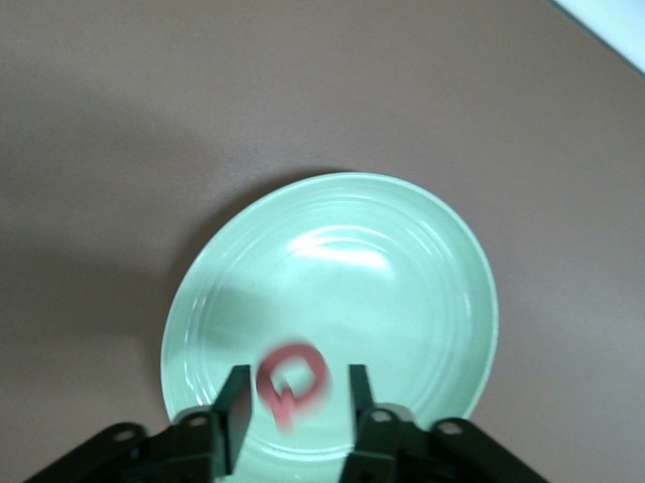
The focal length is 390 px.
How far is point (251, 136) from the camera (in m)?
0.205
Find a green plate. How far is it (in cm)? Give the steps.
Location: (353, 264)
Opposite edges: (166, 404), (480, 249)
Span in pixels = √((480 − 166)² + (404 − 249)²) = 350 px
True span ≈ 19.1 cm
Depth = focal length × true span ÷ span in pixels = 390 × 19.1 ÷ 350 = 21.3 cm
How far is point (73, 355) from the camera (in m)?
0.194
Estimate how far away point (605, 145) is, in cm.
28.2
